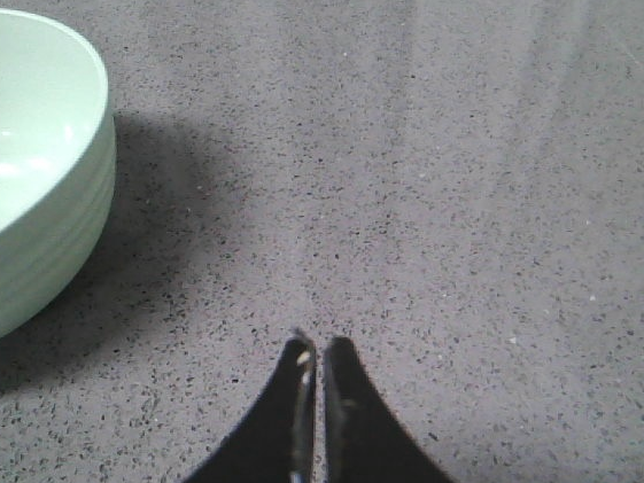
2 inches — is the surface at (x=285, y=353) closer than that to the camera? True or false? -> False
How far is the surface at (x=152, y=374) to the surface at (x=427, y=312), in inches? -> 5.3
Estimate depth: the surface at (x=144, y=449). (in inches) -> 9.4
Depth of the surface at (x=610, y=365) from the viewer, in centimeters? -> 25.9
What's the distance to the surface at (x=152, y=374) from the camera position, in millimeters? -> 261
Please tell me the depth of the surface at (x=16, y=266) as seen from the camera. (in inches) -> 8.2
